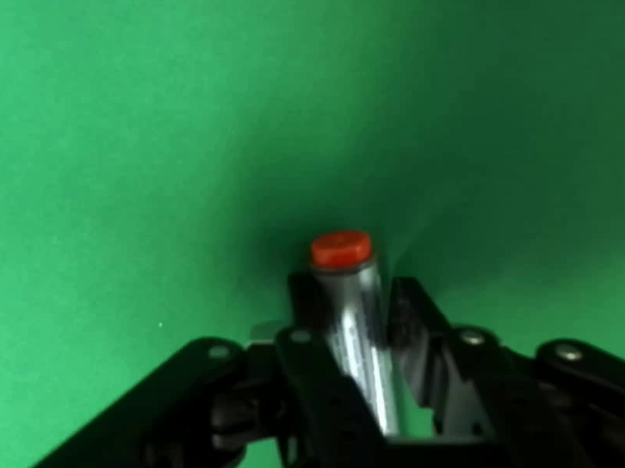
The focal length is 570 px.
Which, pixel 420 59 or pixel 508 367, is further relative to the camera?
pixel 420 59

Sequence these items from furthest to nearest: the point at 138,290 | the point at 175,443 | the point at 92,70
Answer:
the point at 138,290 > the point at 92,70 > the point at 175,443

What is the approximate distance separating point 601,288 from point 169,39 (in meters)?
0.148

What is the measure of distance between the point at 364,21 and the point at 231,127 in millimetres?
45

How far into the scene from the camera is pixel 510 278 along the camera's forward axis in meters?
0.181

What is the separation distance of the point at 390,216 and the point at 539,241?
0.045 m

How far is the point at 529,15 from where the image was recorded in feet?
0.518

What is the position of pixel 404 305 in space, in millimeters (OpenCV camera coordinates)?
(25, 20, 162)

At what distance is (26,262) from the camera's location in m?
0.169

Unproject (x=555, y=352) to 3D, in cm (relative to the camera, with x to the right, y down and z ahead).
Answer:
(5.3, 2.6, 13.0)

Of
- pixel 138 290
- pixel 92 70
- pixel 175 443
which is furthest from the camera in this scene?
pixel 138 290

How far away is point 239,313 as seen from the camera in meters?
0.178

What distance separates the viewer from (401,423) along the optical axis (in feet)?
0.621

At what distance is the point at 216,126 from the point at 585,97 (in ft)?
0.335

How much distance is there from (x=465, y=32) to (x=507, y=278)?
0.074 m

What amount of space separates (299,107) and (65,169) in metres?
0.070

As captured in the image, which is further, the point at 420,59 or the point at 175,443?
the point at 420,59

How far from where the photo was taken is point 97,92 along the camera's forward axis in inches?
6.11

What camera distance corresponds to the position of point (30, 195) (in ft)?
0.533

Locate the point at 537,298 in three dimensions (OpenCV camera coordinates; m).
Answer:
(0.069, 0.020, 0.184)

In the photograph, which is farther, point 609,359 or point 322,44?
point 322,44

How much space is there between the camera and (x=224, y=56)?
0.508ft

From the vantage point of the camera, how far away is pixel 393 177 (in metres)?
0.168
